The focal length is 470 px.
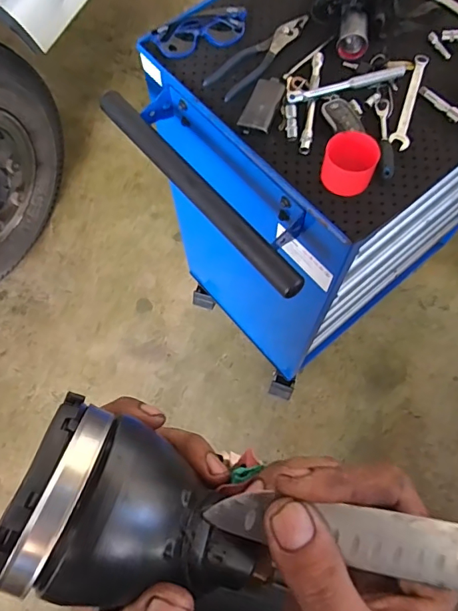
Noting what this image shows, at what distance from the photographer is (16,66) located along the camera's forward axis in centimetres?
130.8

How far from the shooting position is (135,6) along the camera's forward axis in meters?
2.195

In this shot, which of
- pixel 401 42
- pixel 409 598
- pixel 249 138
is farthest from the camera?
pixel 401 42

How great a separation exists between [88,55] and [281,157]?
1.800 meters

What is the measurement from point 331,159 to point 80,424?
50.7 cm

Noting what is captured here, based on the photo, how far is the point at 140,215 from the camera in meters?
1.718

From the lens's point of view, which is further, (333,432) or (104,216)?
(104,216)

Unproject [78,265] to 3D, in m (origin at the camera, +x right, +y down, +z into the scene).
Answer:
(-0.530, -0.142, 1.646)

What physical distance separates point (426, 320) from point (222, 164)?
107.9cm

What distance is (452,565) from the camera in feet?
0.646

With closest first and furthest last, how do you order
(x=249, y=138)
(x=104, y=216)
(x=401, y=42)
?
(x=249, y=138) < (x=401, y=42) < (x=104, y=216)

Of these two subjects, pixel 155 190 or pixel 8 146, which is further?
pixel 155 190

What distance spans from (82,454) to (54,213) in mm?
1725

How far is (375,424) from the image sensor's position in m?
1.427

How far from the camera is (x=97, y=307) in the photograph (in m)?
1.602

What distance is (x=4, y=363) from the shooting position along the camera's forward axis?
1561mm

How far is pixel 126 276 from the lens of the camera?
1.615 metres

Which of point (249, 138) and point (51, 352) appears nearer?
point (249, 138)

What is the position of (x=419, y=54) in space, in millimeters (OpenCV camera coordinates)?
(288, -381, 706)

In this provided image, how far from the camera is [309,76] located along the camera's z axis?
68.8 centimetres

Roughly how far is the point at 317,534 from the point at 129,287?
4.837ft

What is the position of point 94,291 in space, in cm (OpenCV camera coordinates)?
(-46.7, -5.0, 161.3)

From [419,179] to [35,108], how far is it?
1.244 meters
